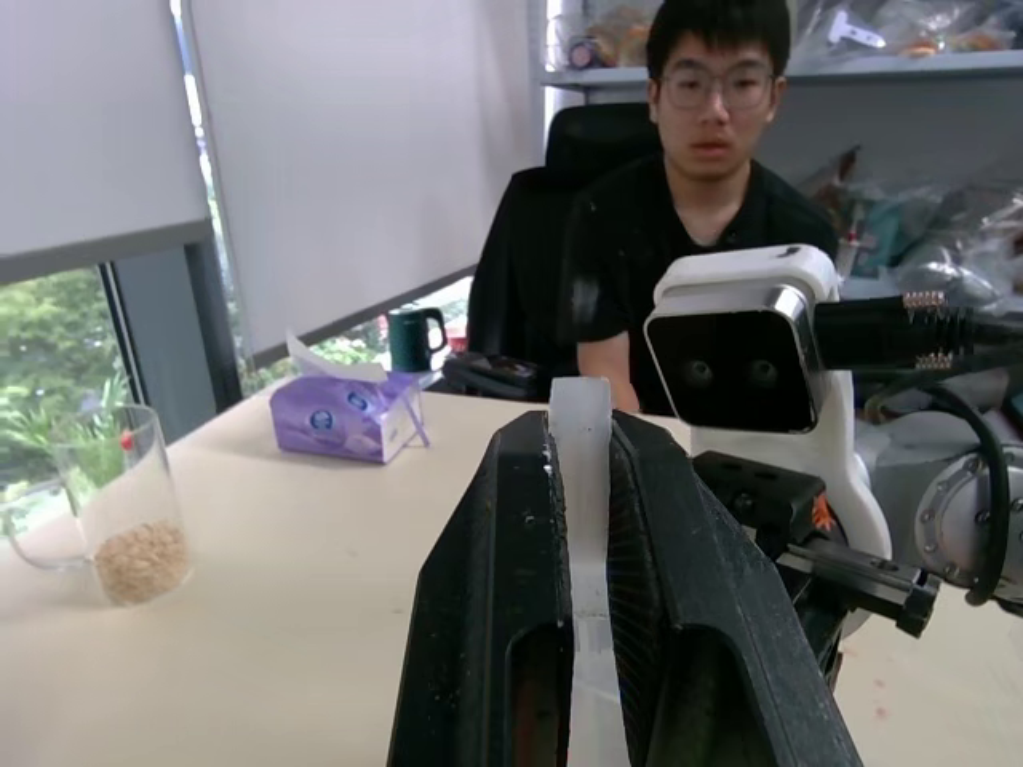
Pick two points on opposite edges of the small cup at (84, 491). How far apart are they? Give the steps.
True size ≈ 12.2 cm
Endpoints: (69, 422), (110, 600)
Apparent size = √((110 − 69)² + (600 − 422)²) = 183 px
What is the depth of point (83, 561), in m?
0.45
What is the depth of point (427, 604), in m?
0.06
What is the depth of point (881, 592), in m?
0.14
